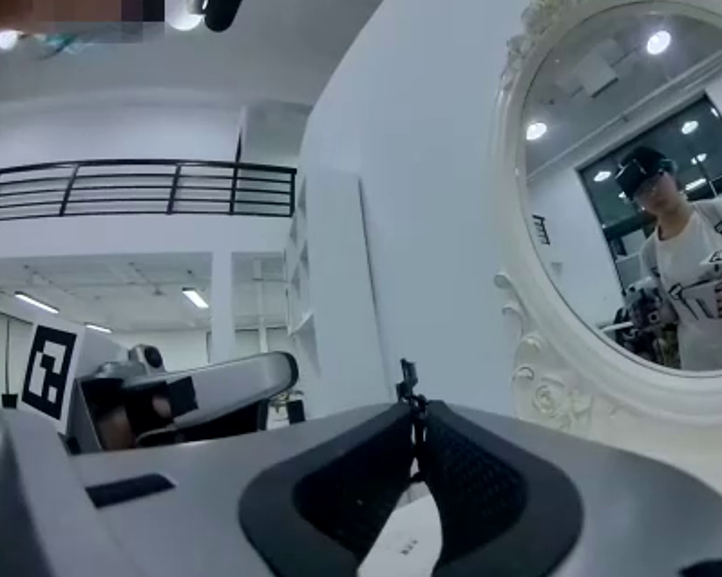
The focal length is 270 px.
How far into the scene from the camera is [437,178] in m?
0.67

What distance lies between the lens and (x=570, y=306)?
0.35m

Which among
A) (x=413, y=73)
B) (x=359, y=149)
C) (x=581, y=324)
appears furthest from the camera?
(x=359, y=149)

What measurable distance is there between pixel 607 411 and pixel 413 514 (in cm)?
38.5

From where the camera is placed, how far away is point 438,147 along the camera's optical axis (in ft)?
2.15

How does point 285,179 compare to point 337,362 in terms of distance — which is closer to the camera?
point 337,362

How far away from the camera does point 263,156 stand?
3908mm

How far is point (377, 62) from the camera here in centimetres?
105.7

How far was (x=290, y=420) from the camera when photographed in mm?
1390

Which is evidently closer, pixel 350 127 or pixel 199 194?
pixel 350 127

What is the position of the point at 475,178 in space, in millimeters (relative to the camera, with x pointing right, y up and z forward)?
(244, 246, 536)

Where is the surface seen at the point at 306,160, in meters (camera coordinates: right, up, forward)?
(-0.594, 1.297, 2.681)

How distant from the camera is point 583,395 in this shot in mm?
305

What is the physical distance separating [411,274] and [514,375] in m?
0.46

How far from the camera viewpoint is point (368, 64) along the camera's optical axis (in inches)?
45.90

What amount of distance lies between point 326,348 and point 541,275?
78.6 cm

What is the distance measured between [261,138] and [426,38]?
4.04 metres

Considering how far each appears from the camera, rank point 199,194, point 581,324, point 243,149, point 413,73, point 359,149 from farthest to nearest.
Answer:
point 243,149 > point 199,194 > point 359,149 > point 413,73 > point 581,324

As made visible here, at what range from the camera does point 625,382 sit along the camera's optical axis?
0.790 feet

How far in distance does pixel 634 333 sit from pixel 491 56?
0.63 metres

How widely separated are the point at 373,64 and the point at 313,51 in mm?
3599

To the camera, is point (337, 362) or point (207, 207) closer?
point (337, 362)

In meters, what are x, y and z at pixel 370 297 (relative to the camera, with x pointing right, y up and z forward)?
(0.035, -0.037, 1.105)
